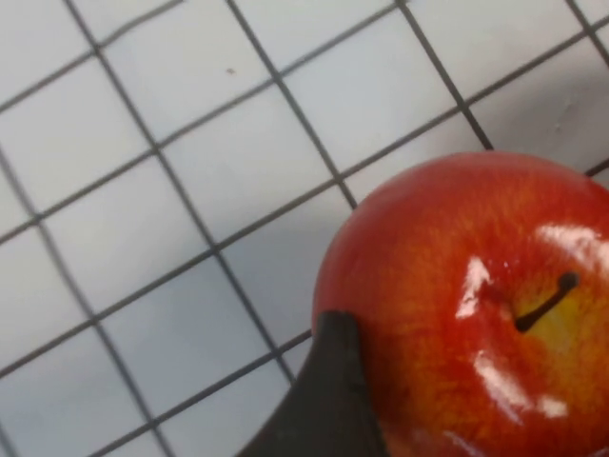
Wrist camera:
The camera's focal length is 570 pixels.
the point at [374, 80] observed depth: 19.2 cm
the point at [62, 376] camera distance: 19.5 cm
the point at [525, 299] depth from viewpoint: 9.5 cm
